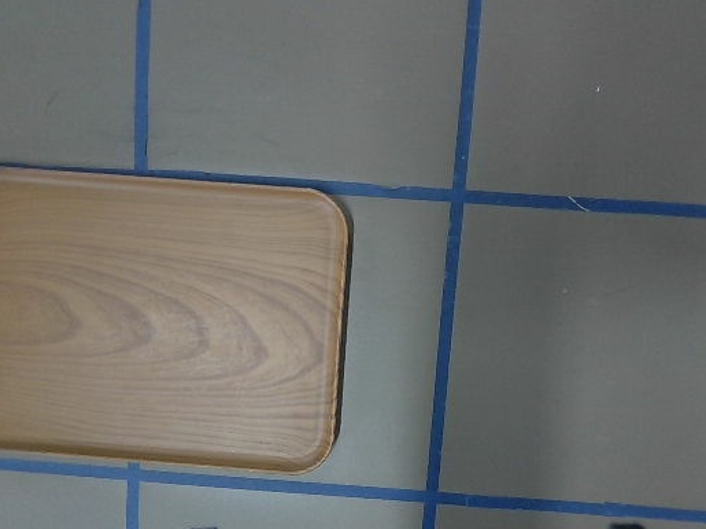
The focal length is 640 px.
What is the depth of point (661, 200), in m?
0.481
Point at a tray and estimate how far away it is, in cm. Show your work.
Pixel: (135, 318)
Edge pixels: (130, 458), (151, 178)
Apparent size = sqrt((151 - 130)^2 + (458 - 178)^2) = 281 px
Physical size: about 22.6 cm
Distance = focal length * physical size / apparent size = 640 * 22.6 / 281 = 51.5 cm
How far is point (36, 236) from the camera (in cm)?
49.6
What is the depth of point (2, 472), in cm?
52.4
